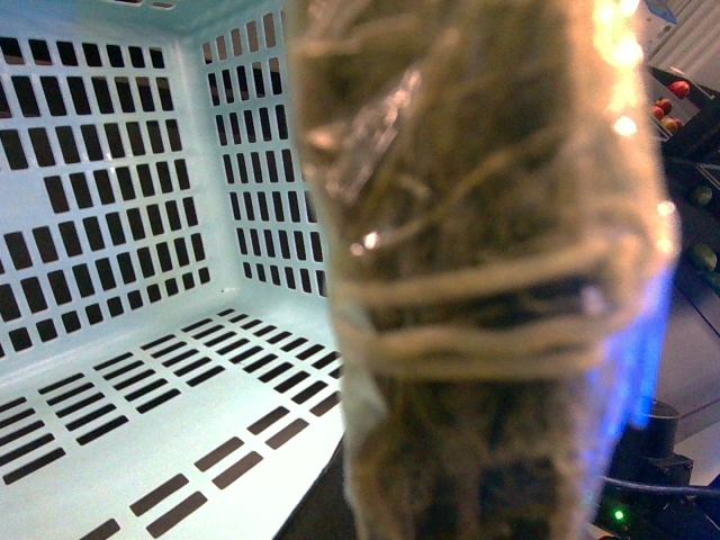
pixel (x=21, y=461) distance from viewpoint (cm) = 21.1
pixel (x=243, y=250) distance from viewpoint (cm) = 34.5
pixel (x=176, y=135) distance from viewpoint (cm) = 31.3
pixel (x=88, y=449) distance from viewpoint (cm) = 22.3
